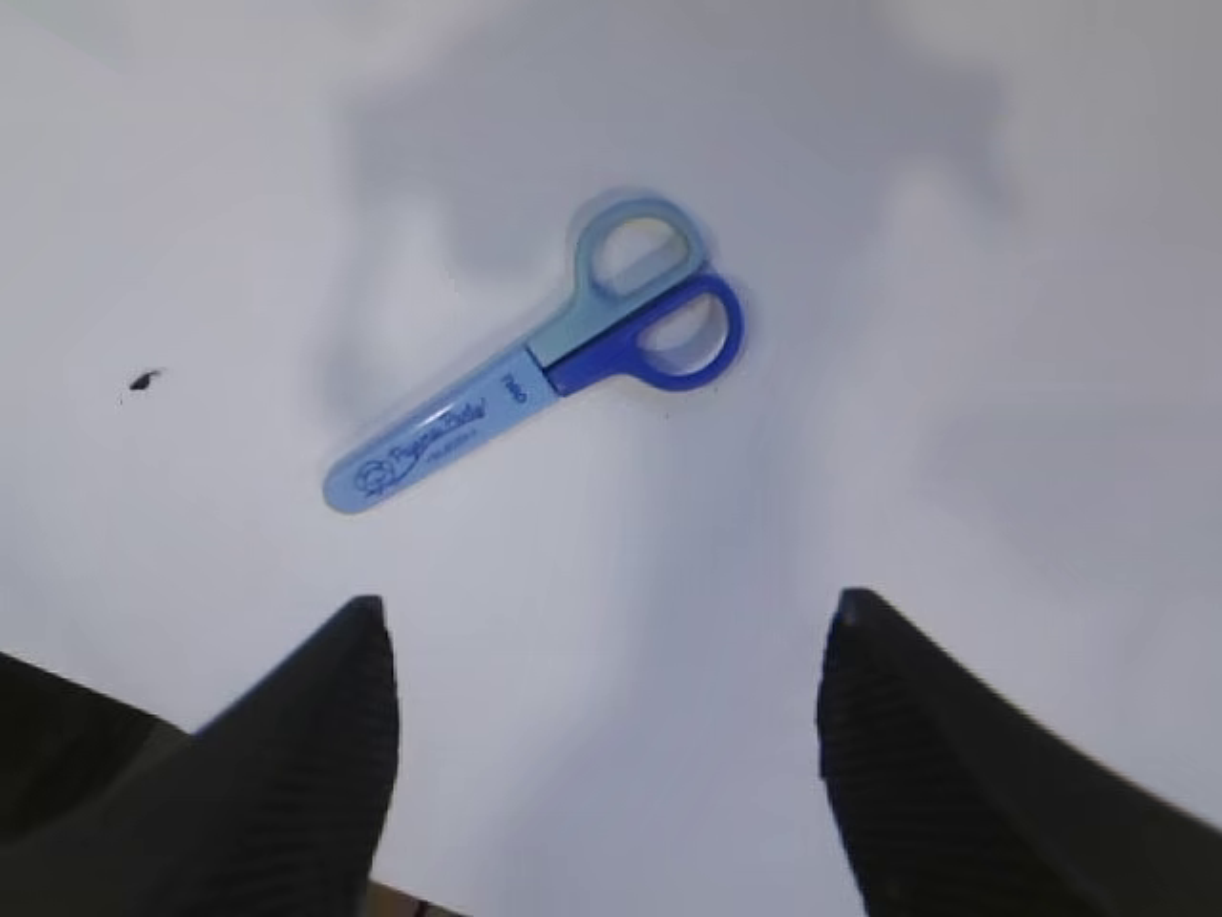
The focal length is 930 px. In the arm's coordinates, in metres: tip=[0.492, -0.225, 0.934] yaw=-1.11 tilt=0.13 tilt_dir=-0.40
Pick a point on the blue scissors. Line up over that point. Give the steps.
Blue scissors: pixel (537, 373)
Spot straight below the gripper: (548, 349)
Error right in the image ≈ -0.003 m
Error up in the image ≈ -0.005 m
Image right, in the arm's axes = (cos(yaw), sin(yaw)) = (cos(-1.11), sin(-1.11)) = (0.445, -0.896)
Image up, in the arm's axes = (-sin(yaw), cos(yaw)) = (0.896, 0.445)
Move = error right · image right + error up · image up = -0.003 · (0.445, -0.896) + (-0.005) · (0.896, 0.445) = (-0.006, 0.000) m
New position = tip + move = (0.492, -0.225) + (-0.006, 0.000) = (0.486, -0.225) m
Length of the move = √((-0.006)² + 0.000²) = 0.006 m
Lined up before moving (within 0.02 m)? 0.006 < 0.02, so yes
